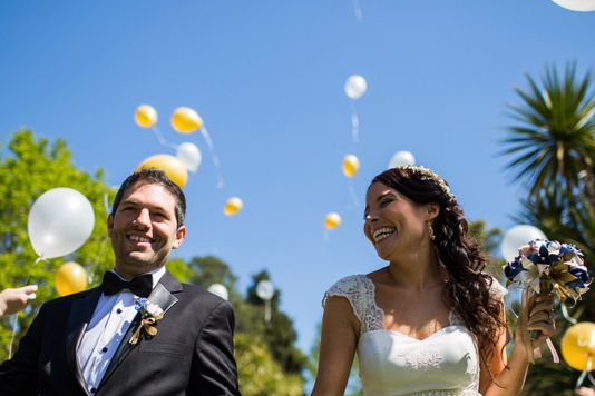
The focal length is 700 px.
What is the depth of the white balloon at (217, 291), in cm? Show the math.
Endpoints: (208, 287), (228, 298)
Actual span: about 38.7 cm
Apparent span = sqrt((228 - 208)^2 + (298 - 287)^2) = 23 px
Distance from the camera = focal length * actual span / apparent span = 700 * 38.7 / 23 = 1177.8 cm
